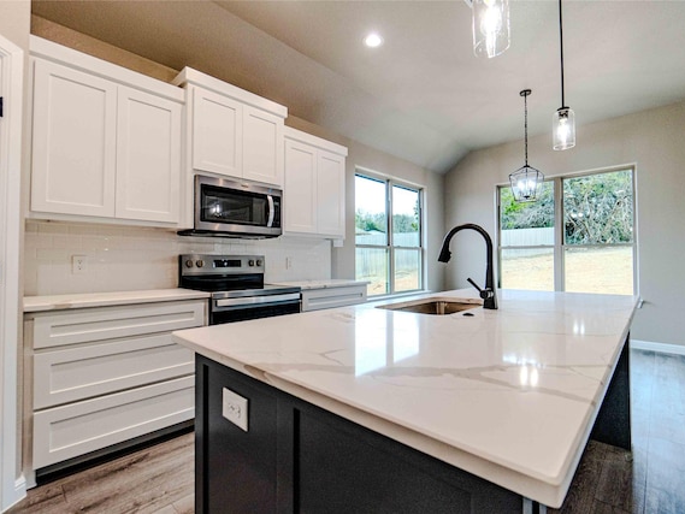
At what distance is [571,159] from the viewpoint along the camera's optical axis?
4.58 m

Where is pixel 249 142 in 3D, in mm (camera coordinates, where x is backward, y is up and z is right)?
(-2771, 903, -729)

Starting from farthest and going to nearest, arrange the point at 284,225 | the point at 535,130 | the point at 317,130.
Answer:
the point at 535,130, the point at 317,130, the point at 284,225

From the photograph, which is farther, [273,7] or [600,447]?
[273,7]

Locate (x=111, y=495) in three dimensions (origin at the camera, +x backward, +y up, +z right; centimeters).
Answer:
(-167, -112, -108)

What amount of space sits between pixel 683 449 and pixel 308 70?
3835mm

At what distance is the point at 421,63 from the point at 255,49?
1.45m

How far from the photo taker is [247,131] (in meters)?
2.75

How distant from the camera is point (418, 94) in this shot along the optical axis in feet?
12.2

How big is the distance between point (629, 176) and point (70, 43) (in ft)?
18.8

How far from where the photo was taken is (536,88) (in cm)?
352

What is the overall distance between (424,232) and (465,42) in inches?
119

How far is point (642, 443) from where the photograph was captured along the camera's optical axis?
203cm

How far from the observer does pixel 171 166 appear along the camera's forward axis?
2416mm

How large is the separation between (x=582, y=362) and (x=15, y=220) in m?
2.26

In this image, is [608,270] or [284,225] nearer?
[284,225]

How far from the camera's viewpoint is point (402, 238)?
5167 mm

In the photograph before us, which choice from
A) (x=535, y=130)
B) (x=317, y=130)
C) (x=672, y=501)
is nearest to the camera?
(x=672, y=501)

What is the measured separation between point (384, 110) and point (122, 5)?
2.60m

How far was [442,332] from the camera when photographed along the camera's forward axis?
1098 mm

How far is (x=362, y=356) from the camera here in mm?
837

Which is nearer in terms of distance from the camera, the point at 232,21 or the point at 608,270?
the point at 232,21

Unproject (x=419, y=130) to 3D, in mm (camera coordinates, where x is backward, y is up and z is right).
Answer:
(-4581, 1678, 1028)
